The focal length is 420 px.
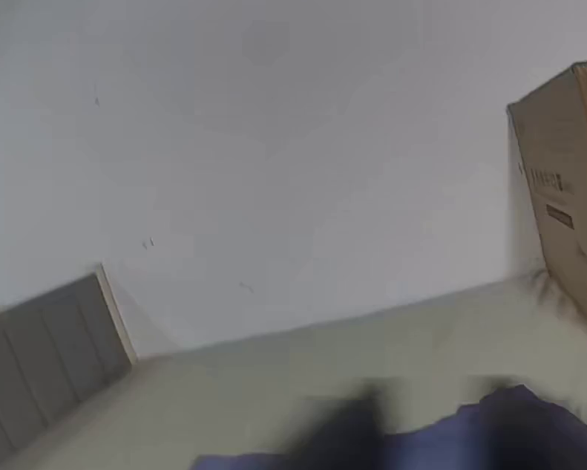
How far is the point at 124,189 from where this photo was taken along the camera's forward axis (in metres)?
1.485

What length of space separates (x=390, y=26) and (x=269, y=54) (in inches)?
15.02

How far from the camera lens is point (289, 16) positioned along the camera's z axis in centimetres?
119.9

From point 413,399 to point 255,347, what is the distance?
0.678 meters

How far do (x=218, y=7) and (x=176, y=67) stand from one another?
23.8 centimetres

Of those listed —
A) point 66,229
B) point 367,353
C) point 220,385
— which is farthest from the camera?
point 66,229

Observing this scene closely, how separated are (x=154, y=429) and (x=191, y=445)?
0.175 meters

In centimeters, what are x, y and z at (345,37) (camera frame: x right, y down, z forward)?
(12.7, -58.1, 115.6)

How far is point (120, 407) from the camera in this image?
44.14 inches

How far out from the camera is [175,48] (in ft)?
4.385

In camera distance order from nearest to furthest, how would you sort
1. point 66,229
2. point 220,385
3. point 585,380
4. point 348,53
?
point 585,380
point 220,385
point 348,53
point 66,229

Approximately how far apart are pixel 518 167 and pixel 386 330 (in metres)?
0.598

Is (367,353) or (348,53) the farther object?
(348,53)

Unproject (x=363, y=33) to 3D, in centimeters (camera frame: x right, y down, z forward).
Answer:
(17.7, -59.2, 113.7)

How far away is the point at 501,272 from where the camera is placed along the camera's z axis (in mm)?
1131

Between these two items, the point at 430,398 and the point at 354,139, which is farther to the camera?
the point at 354,139

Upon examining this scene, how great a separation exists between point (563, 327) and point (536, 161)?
408 millimetres

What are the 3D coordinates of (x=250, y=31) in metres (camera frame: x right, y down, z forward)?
(-0.167, -0.627, 1.245)

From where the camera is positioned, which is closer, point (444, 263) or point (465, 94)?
point (465, 94)

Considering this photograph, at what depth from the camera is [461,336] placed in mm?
865

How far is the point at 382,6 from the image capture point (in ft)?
3.624

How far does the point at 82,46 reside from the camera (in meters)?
1.468

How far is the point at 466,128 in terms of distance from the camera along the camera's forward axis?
1093mm
